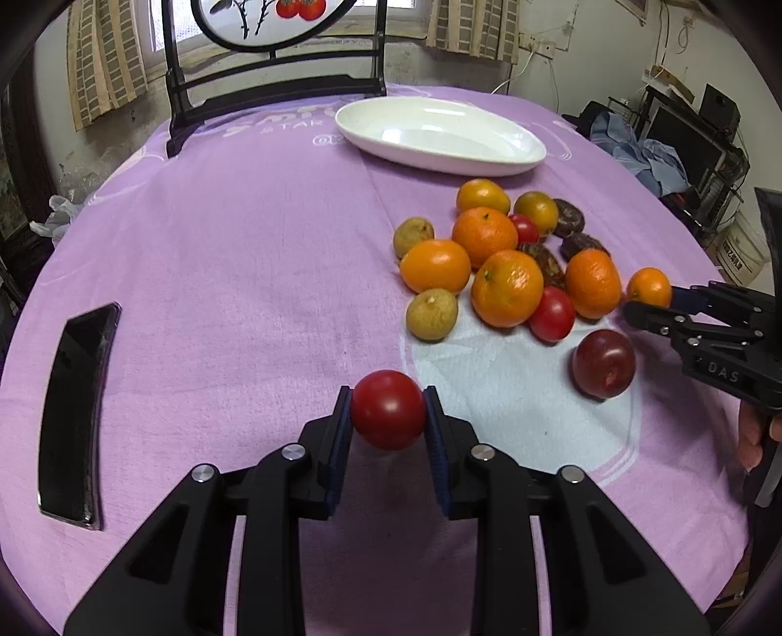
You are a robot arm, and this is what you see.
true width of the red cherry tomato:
2.6 centimeters
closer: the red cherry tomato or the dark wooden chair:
the red cherry tomato
